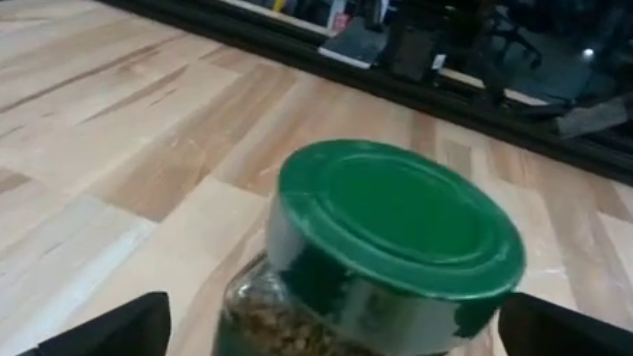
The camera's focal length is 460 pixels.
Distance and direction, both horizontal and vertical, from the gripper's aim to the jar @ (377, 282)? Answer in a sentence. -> The gripper is lined up with the jar @ (377, 282) once it moves 0.4 centimetres to the right and 2.4 centimetres up.
